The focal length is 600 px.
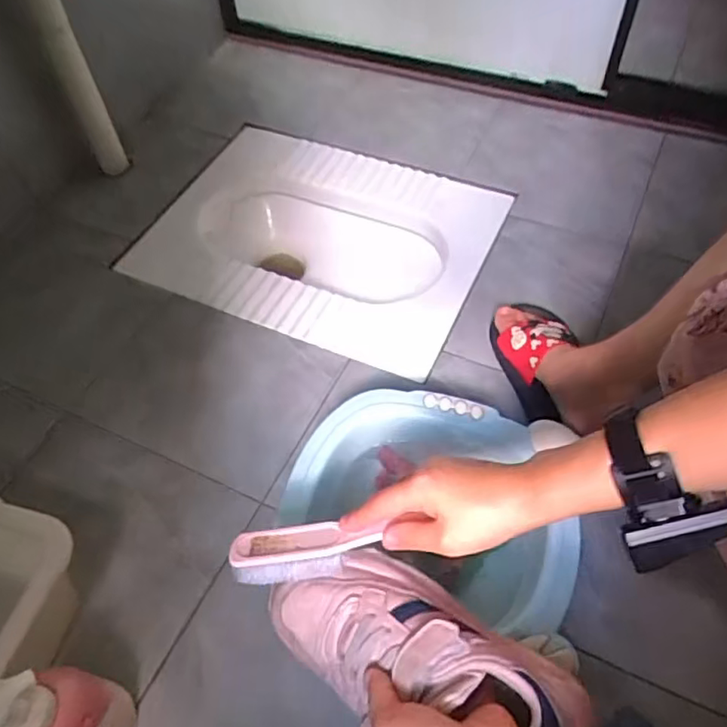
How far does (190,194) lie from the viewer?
105.9 centimetres

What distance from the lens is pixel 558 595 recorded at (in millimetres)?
563

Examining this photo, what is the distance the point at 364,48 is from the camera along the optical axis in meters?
1.29

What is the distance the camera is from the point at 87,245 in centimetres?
101.5

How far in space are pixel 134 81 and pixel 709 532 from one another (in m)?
1.19

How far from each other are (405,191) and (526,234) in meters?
0.24

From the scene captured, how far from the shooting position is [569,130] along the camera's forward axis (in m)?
1.05

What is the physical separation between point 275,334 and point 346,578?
0.49m

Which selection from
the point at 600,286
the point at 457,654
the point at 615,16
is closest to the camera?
the point at 457,654

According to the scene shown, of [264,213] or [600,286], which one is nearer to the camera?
[600,286]

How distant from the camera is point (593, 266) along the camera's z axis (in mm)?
914

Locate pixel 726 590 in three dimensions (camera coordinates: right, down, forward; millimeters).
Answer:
(371, 232, 613)

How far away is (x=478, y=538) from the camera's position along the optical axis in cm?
41.4

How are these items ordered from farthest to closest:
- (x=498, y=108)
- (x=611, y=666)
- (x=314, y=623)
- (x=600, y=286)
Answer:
(x=498, y=108), (x=600, y=286), (x=611, y=666), (x=314, y=623)

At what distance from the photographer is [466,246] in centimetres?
108.8

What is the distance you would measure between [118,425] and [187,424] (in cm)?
9.5

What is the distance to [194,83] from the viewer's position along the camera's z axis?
1110mm

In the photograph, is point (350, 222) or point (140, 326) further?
point (350, 222)

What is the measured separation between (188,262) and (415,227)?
0.41 m

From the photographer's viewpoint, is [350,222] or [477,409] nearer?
[477,409]

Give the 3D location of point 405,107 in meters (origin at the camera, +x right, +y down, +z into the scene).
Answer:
(0.080, -0.486, 1.147)

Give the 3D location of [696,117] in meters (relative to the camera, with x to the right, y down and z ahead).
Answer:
(0.536, -0.396, 0.969)

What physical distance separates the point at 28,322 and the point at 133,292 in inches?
5.89
